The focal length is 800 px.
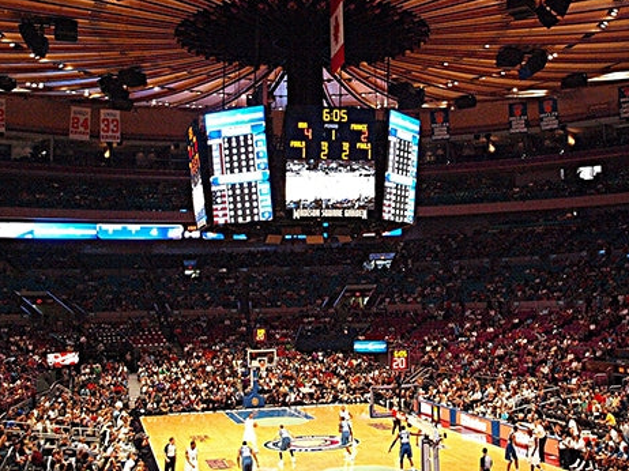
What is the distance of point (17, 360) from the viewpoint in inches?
1468

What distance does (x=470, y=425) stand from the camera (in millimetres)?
30397

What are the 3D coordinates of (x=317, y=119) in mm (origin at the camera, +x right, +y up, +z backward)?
(83, 2531, -17187)

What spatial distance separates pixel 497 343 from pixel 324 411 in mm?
9198

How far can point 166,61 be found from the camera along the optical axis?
23255 mm

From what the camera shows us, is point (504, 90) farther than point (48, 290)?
No

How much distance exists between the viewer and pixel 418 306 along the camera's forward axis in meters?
48.8

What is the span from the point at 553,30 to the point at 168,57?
10690 millimetres

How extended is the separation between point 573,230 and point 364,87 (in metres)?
24.8

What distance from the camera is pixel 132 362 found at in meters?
44.3

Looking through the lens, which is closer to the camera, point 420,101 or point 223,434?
point 420,101

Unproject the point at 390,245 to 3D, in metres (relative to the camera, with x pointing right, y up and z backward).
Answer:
(5.34, -0.70, -55.73)

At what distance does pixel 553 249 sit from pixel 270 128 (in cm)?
3405

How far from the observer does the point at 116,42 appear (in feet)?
68.5

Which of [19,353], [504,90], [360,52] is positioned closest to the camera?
[360,52]

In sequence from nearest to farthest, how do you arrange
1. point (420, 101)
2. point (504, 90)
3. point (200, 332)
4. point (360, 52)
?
point (360, 52), point (420, 101), point (504, 90), point (200, 332)

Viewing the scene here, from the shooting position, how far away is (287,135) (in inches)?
672

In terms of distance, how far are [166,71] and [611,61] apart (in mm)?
14191

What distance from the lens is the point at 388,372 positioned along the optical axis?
4091cm

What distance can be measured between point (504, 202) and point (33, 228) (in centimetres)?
2931

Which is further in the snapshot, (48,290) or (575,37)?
(48,290)

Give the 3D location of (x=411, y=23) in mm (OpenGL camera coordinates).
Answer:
(2302, 5008, -18423)

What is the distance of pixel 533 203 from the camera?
4846 cm
